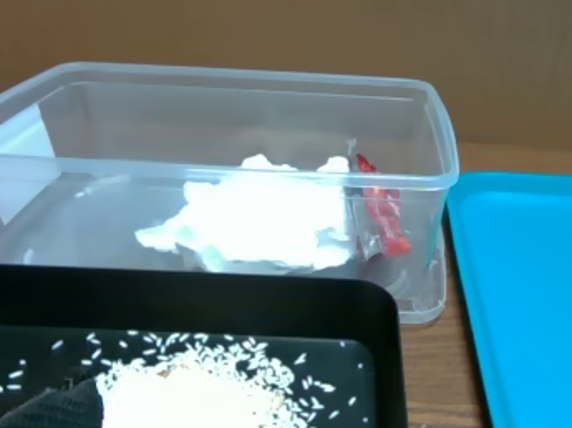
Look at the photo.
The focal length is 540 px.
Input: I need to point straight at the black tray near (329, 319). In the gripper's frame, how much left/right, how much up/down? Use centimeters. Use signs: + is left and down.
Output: +1.9, +13.2
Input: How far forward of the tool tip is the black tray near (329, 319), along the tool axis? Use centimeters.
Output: 19.2
